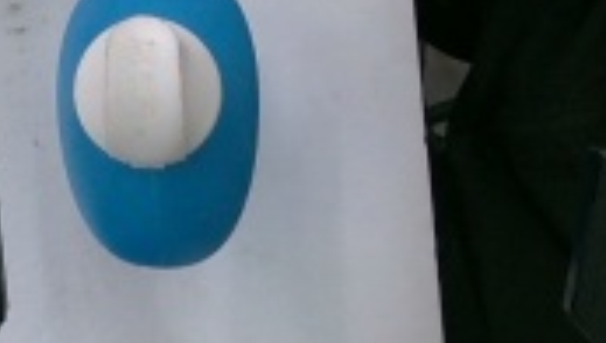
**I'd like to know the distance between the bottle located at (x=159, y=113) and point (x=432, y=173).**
Straight line: 30.2 centimetres.

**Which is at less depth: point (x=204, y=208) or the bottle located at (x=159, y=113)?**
The bottle located at (x=159, y=113), I think.

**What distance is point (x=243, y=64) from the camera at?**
Looks like 19.2 centimetres.

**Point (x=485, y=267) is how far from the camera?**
Looks like 42.4 centimetres.

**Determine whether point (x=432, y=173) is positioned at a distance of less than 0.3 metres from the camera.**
No.

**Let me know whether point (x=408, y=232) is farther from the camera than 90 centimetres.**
No.

